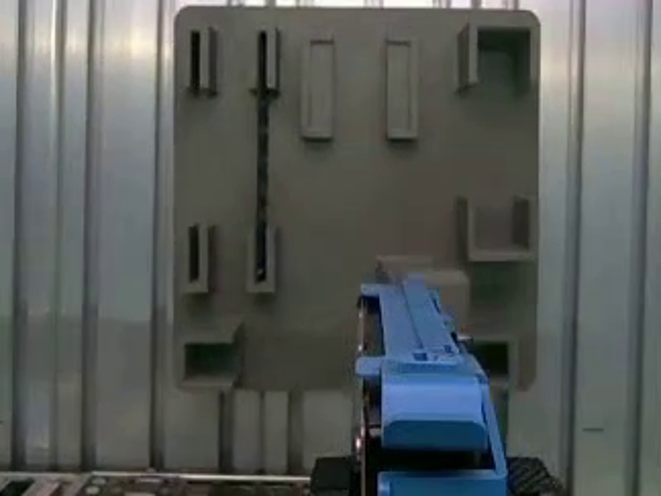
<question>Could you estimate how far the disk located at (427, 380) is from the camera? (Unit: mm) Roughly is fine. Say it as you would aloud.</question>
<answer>one hundred forty-five millimetres</answer>
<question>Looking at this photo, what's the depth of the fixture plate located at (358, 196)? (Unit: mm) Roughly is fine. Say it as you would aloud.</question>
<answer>four hundred fifty-nine millimetres</answer>
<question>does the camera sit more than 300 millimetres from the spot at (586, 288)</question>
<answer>yes</answer>
